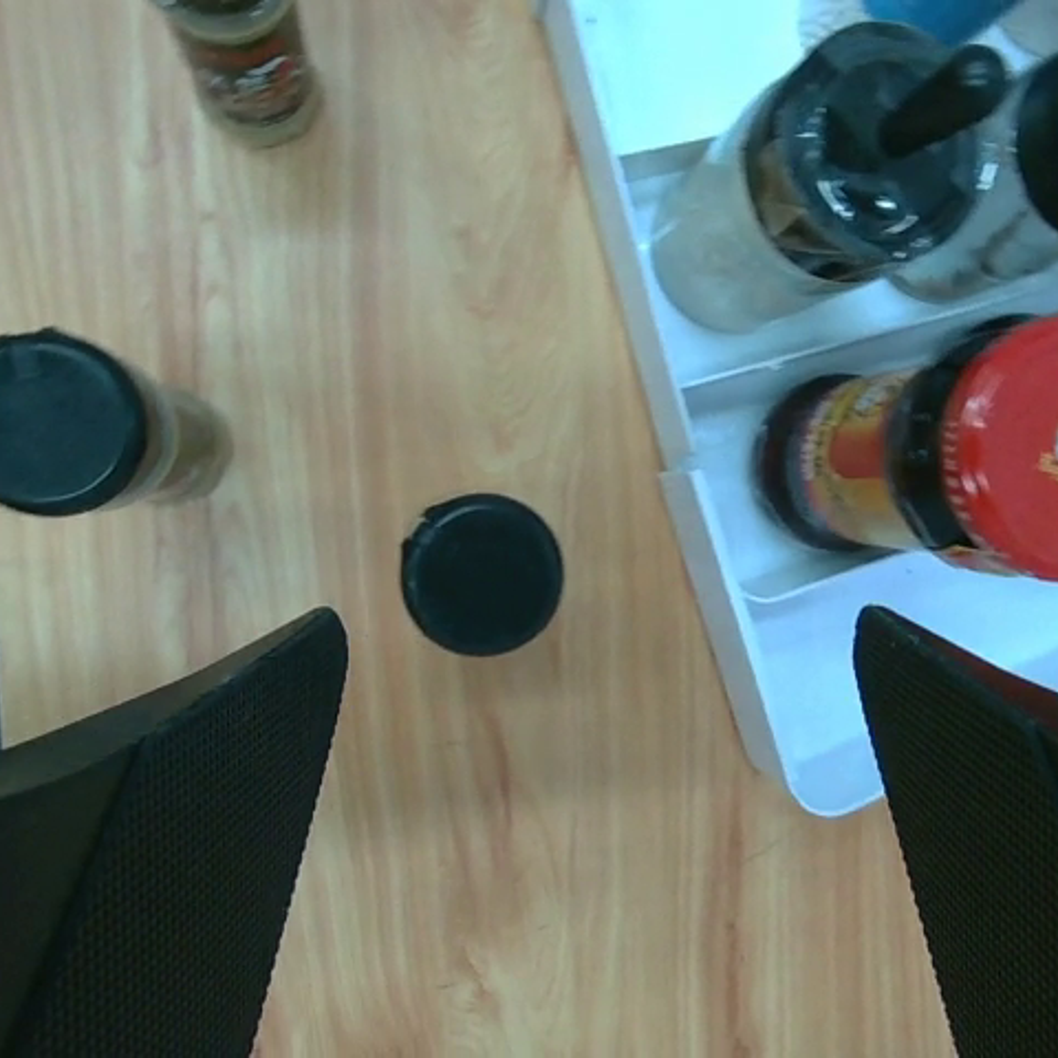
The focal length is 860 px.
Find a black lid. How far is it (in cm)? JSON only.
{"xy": [45, 408], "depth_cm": 18.6}
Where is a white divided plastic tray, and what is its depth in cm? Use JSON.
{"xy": [662, 76], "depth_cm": 31.7}
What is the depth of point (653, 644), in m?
0.332
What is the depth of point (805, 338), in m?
0.336
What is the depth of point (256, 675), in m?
0.116
